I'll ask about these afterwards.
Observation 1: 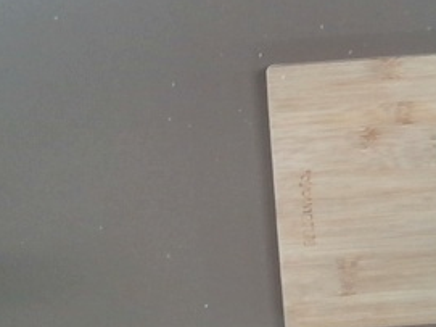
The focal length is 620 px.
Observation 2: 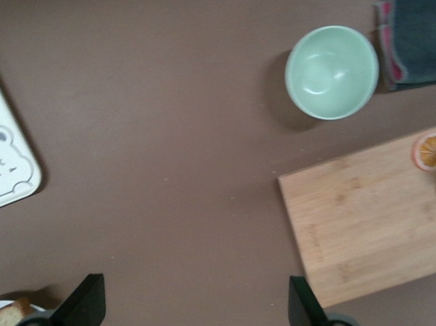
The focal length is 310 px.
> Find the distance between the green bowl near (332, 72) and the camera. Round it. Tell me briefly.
About 0.45 meters from the camera.
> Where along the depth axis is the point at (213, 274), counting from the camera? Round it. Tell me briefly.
Roughly 0.51 meters from the viewpoint.
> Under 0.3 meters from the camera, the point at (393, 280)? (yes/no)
No.
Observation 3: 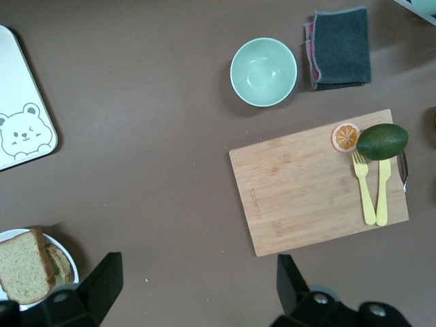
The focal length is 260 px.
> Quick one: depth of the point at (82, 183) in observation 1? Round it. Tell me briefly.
About 0.55 meters from the camera.
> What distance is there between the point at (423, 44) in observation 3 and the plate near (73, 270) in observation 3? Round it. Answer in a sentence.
My estimate is 0.85 meters.
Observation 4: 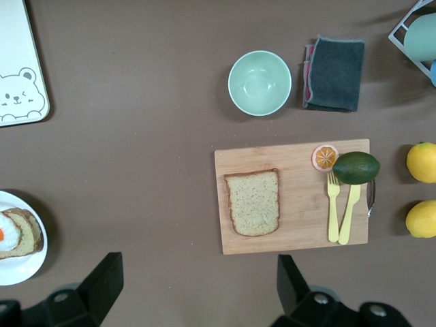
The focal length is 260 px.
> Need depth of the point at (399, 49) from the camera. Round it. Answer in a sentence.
I'd estimate 0.53 meters.
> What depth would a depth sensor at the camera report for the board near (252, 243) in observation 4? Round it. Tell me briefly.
0.59 meters or so.
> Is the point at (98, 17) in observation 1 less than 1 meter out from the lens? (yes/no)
Yes.
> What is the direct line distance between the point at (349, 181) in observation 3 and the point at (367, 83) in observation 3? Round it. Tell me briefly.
About 0.20 meters.
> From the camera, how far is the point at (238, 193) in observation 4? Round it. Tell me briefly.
About 0.55 meters.
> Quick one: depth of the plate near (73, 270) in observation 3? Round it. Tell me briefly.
Somewhere near 0.57 meters.
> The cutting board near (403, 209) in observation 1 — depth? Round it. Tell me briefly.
0.52 meters from the camera.
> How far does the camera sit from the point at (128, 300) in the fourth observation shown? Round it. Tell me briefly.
Depth: 0.63 meters.
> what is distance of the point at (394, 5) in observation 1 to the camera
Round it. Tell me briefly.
Estimated at 0.49 meters.
